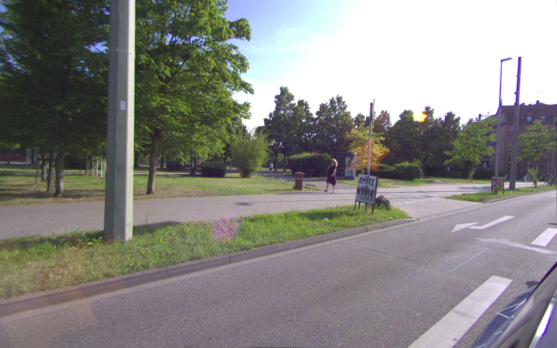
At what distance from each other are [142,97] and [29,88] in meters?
2.96

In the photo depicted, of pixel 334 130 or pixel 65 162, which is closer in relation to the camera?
pixel 65 162

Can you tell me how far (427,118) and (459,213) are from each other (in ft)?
167

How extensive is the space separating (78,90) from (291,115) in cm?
3948

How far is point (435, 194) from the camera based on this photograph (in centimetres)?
1641

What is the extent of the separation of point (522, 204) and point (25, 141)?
19.9 metres

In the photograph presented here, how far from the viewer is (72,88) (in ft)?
29.3

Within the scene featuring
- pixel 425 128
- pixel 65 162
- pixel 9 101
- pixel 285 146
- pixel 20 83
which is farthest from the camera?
pixel 425 128

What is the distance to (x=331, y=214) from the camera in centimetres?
832

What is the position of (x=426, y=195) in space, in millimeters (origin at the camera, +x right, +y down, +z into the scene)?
(8236, 1287, 15672)

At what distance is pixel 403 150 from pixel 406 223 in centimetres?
5805

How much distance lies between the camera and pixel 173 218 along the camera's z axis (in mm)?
6697

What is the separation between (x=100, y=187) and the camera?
13288 millimetres

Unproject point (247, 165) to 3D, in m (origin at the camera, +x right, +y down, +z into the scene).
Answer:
(-2.69, -0.49, 28.64)

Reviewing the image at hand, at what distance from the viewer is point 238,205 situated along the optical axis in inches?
357

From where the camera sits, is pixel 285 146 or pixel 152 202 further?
pixel 285 146

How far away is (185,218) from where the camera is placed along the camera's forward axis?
22.1ft

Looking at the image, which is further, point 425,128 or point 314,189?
point 425,128

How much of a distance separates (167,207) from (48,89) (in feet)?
18.0

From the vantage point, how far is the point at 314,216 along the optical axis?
7.84 meters

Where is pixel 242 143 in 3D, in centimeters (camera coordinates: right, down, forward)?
(-311, -255, 2811)

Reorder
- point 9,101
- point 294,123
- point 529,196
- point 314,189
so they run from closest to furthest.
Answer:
1. point 9,101
2. point 314,189
3. point 529,196
4. point 294,123

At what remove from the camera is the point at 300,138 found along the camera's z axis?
48.5m
